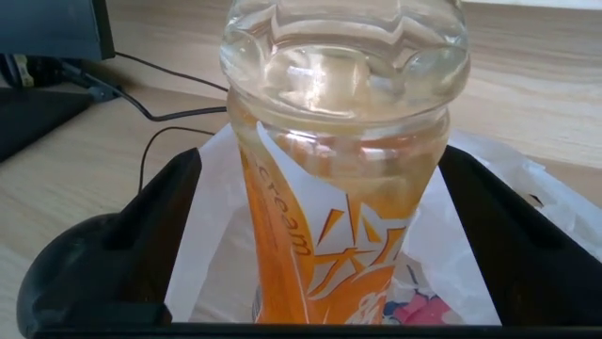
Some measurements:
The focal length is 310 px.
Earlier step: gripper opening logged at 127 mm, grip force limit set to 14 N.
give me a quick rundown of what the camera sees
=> A clear plastic bottle with an orange and white label fills the middle of the view, between two black gripper fingers. Behind it, a white plastic bag lies on a light wood-look surface. Black cables and the corner of a dark object are at the upper left.
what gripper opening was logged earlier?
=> 127 mm
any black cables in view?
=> Yes, at the upper left
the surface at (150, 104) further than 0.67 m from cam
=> no
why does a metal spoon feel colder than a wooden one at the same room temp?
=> Metal conducts heat away from your hand faster than wood does.
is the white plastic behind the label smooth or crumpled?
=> Crumpled
